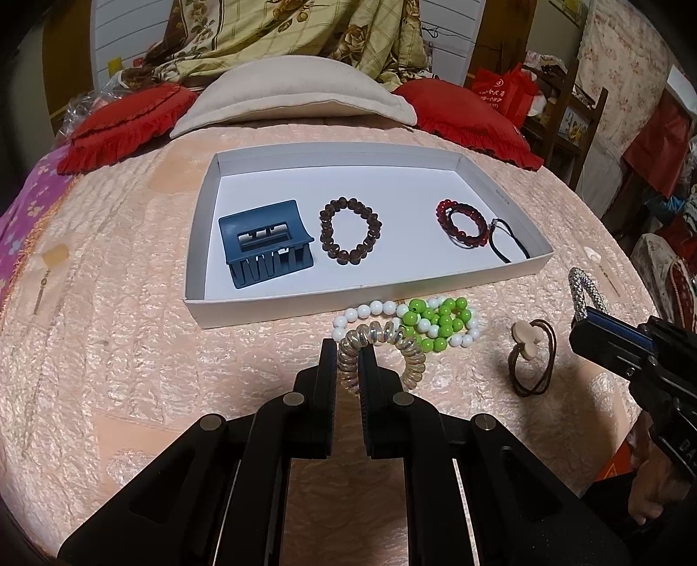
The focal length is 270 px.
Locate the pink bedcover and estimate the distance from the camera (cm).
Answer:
[131, 348], 14.2 cm

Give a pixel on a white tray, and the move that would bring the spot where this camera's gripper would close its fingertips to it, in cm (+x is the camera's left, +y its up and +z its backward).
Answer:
(279, 300), offset (3.8, 2.6, -2.2)

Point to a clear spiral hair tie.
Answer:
(409, 348)

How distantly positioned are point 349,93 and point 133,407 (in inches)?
19.27

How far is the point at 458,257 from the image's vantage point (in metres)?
0.235

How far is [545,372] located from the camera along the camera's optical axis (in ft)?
0.553

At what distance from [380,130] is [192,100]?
1.207 ft

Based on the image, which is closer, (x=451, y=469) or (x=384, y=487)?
(x=451, y=469)

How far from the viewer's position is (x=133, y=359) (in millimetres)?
138

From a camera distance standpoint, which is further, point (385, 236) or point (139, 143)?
point (139, 143)

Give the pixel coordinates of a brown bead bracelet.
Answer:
[350, 230]

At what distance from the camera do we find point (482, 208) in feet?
0.986

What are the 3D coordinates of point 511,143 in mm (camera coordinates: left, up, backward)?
(-363, 309, -441)

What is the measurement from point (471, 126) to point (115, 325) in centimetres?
64.1

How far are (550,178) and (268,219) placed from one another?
65.2cm

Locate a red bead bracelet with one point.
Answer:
[462, 221]

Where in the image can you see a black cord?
(507, 241)

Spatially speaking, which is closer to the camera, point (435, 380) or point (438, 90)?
point (435, 380)

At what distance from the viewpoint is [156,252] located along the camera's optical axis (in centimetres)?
19.7

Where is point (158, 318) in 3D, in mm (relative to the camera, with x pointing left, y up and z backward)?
(136, -24, -161)

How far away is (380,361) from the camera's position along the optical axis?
0.547 ft

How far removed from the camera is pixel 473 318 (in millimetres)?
188

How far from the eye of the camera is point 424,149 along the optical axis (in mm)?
321
